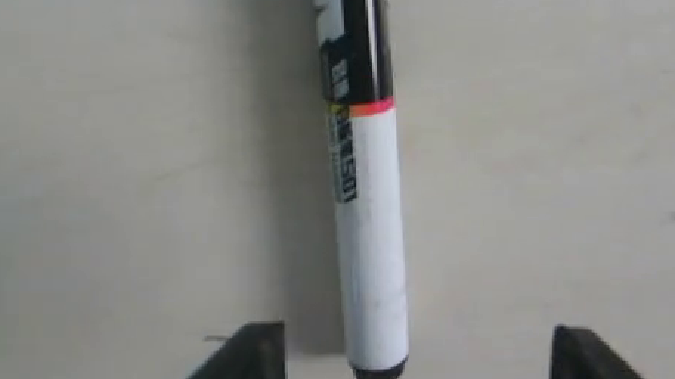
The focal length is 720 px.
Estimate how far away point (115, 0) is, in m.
0.15
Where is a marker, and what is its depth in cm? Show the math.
Pixel: (371, 248)
Opposite edges: (328, 126), (394, 122)
Apparent size = sqrt((394 - 328)**2 + (126 - 122)**2) = 66 px
Real size ~ 1.4 cm
Distance = focal length * real size / apparent size = 720 * 1.4 / 66 = 15.3 cm
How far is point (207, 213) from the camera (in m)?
0.17
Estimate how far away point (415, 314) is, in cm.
18.2
